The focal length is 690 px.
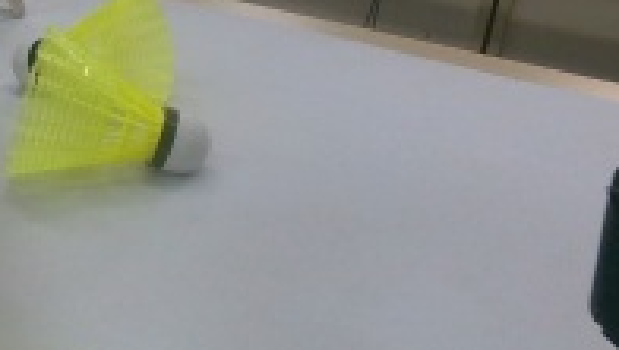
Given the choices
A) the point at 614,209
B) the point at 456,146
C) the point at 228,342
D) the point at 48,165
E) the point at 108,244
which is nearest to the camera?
the point at 614,209

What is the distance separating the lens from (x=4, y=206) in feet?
0.821

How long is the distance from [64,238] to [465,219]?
0.520 feet

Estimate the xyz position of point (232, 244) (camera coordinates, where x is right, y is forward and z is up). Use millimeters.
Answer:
(-29, 252, -25)

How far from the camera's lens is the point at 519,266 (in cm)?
26.5

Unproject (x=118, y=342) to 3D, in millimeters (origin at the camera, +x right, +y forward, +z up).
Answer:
(-57, 200, -50)

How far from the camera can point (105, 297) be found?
0.215m

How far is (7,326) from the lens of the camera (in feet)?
0.648

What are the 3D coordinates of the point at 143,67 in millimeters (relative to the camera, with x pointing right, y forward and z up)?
(-83, 331, 53)

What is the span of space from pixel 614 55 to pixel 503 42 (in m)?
0.216

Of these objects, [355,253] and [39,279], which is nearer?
[39,279]

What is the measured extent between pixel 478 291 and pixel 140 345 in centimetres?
11.8

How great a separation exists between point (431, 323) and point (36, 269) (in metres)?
0.131

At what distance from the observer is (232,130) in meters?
0.333

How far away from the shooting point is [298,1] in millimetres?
1661

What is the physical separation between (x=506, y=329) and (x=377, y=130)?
14.4cm

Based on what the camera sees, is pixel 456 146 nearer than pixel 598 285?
No

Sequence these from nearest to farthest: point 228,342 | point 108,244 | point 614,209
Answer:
point 614,209 < point 228,342 < point 108,244

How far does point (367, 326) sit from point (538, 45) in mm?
1448

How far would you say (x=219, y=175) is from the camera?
295 mm

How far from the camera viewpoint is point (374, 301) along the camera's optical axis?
0.235 metres

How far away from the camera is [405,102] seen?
0.392 metres

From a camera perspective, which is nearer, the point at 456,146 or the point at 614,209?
the point at 614,209
